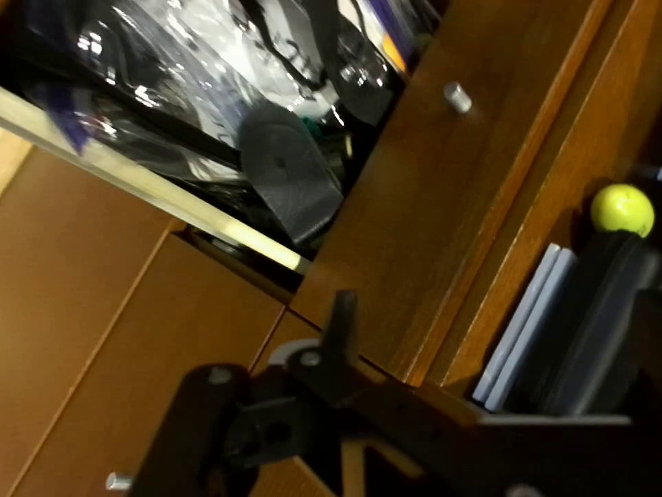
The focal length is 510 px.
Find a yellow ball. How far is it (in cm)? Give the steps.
Position in the image: (623, 211)
Edges: (591, 204), (654, 214)
Span in pixels = √((654 − 591)² + (214 − 204)²) = 64 px
Real span ≈ 3.9 cm
Distance = focal length × real span / span in pixels = 510 × 3.9 / 64 = 31.1 cm
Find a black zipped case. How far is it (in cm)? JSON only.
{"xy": [597, 324], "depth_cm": 27.7}
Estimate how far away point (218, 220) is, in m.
0.329
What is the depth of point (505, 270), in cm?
29.7
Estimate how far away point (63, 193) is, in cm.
74.0
